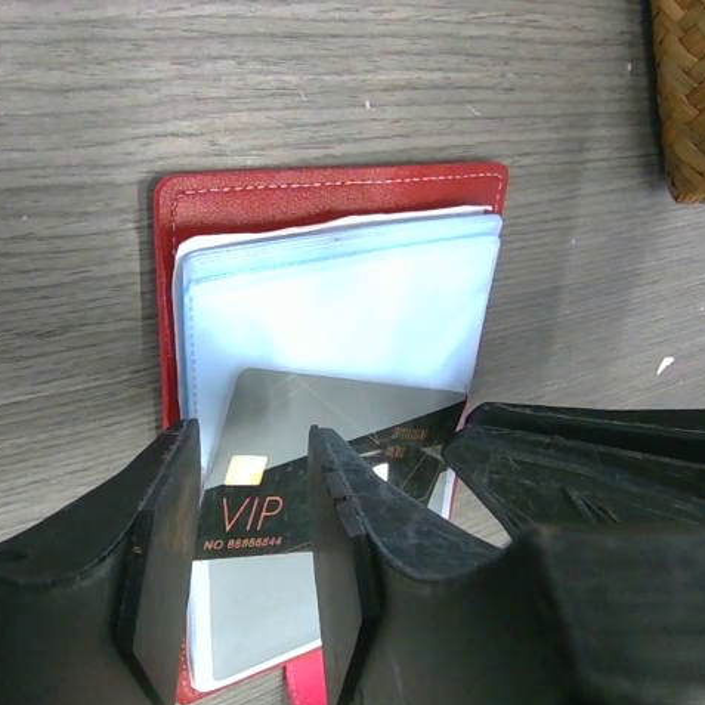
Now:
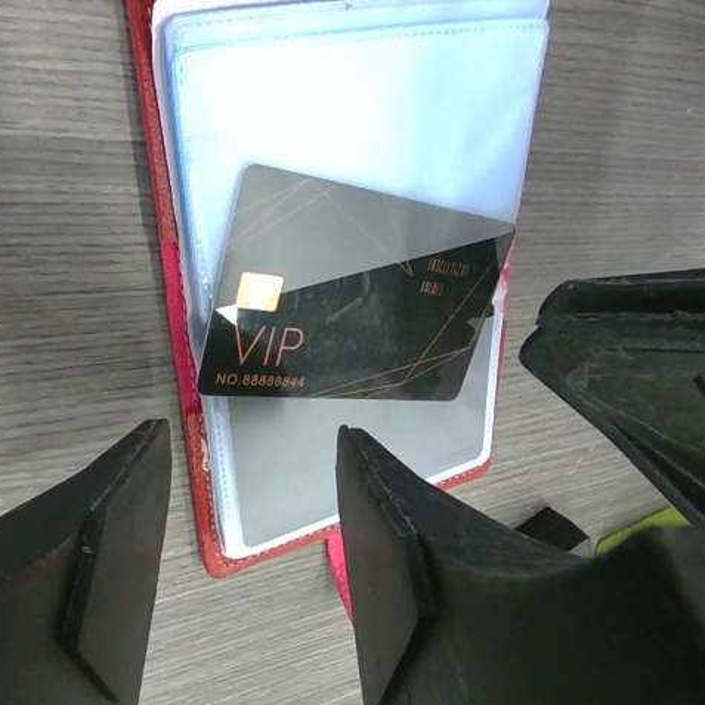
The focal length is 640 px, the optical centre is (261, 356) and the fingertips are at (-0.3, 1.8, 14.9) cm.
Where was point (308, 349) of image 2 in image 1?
[285, 513]
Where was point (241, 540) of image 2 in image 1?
[211, 675]
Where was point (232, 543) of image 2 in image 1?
[202, 677]
